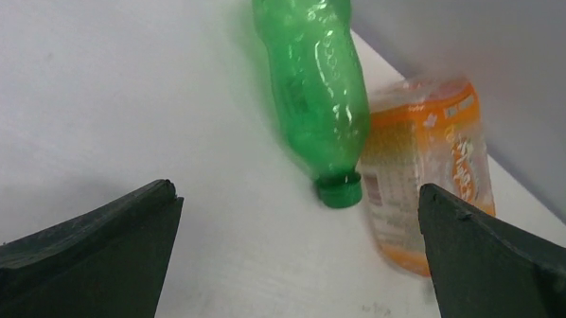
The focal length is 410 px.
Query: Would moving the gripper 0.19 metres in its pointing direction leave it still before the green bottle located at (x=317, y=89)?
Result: no
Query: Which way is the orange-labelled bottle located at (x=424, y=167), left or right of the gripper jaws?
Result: right
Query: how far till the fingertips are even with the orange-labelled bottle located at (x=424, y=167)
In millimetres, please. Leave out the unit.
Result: 84
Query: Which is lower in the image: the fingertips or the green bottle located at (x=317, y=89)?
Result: the fingertips
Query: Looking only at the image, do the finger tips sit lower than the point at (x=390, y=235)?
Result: no
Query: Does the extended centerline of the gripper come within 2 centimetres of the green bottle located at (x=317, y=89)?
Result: no
